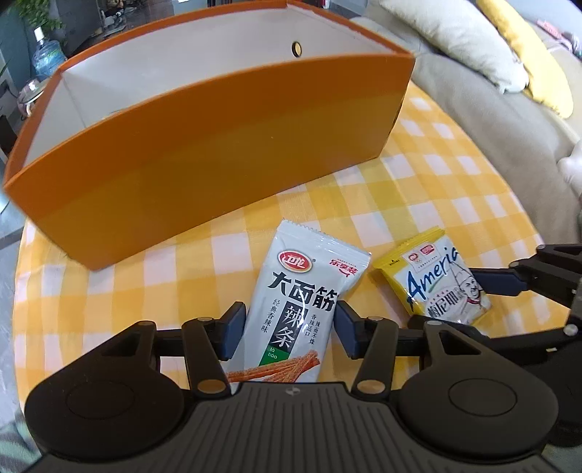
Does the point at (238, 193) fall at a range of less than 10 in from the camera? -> Yes
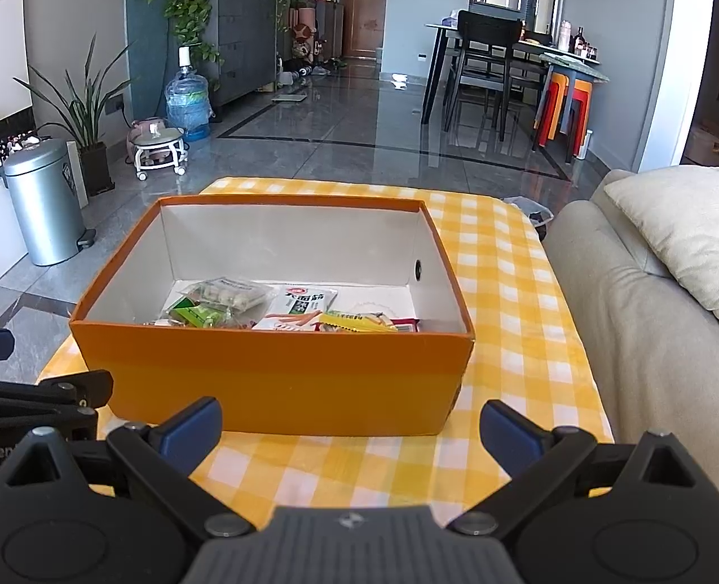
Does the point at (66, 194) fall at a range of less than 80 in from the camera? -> Yes
